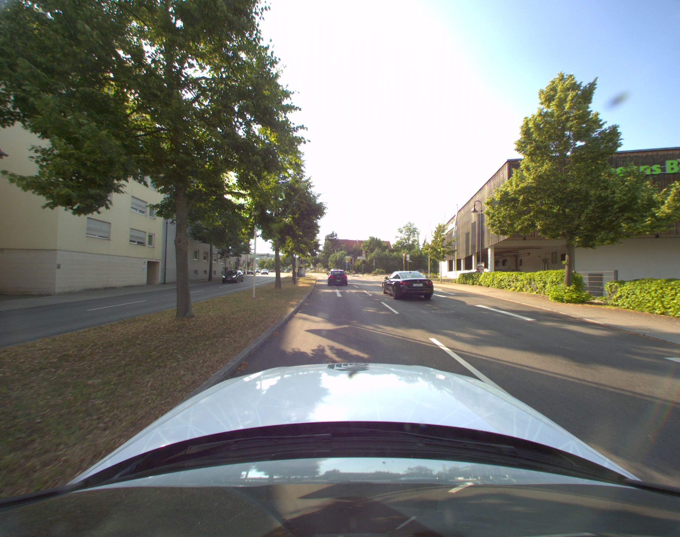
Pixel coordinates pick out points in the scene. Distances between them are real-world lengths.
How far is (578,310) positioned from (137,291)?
80.8ft

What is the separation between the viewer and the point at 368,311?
9.01 metres

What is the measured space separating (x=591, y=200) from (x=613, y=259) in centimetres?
1640

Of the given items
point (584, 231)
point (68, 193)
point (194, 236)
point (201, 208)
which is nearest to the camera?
point (68, 193)

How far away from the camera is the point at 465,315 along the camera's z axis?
820 cm

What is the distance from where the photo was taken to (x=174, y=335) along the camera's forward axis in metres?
5.29

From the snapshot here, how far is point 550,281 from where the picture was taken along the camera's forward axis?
12.5 m

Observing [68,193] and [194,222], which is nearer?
[68,193]

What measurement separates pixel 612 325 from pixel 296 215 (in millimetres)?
14418

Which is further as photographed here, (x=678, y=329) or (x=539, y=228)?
(x=539, y=228)

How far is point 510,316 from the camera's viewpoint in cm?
790

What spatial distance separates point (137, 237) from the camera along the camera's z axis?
2166 centimetres

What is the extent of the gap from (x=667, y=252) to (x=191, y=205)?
30898 millimetres

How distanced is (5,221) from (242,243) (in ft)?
60.0

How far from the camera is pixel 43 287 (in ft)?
48.5

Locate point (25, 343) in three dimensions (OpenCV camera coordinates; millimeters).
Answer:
(-6255, 1490, 4992)

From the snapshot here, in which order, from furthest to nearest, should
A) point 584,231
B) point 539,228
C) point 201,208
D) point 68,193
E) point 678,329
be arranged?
point 539,228 > point 584,231 > point 201,208 > point 678,329 > point 68,193

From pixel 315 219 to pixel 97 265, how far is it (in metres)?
15.6

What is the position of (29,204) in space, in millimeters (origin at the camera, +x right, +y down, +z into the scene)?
(-18340, -3616, 14793)

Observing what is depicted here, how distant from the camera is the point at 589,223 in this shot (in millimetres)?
8832

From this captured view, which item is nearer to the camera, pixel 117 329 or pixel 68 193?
pixel 68 193

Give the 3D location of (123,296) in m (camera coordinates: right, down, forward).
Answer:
(-13.67, 1.82, 15.73)

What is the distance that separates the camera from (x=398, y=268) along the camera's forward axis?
225ft
